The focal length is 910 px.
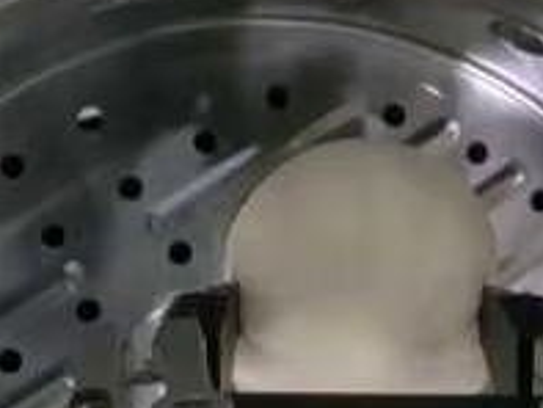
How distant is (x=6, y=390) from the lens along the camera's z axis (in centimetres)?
25.9

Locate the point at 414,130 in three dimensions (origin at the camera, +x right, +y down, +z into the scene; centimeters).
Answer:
(4.4, -2.3, 27.1)

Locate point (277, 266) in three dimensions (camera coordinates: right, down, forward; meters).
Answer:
(0.002, 0.015, 0.235)

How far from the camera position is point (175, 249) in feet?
0.87

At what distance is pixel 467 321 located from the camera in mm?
235

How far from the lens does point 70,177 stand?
10.27 inches

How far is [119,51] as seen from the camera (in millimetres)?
260

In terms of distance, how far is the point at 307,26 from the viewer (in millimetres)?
264

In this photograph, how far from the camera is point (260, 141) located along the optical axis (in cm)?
26.7

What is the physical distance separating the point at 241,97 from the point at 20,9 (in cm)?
9.1

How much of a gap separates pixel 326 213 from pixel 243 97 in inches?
2.04

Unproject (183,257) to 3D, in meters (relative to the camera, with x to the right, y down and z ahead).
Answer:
(-0.025, 0.015, 0.267)

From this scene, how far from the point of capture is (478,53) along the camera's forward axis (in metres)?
0.25

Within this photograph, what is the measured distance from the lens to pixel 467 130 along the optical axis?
272mm

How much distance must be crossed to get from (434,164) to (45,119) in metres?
0.11

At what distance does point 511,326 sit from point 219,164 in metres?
0.10
